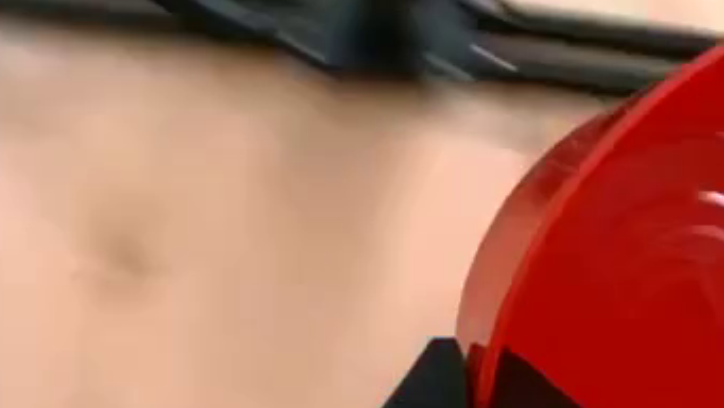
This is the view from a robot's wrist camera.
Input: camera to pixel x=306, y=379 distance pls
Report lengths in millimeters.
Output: 388 millimeters.
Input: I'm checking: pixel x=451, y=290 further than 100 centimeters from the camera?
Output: No.
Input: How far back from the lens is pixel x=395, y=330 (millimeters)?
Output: 407 millimeters.
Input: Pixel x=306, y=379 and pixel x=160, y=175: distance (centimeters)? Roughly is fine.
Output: 18 centimeters.
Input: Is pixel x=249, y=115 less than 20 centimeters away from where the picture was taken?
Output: No.
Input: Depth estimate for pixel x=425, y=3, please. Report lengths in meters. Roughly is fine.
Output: 0.50 meters.
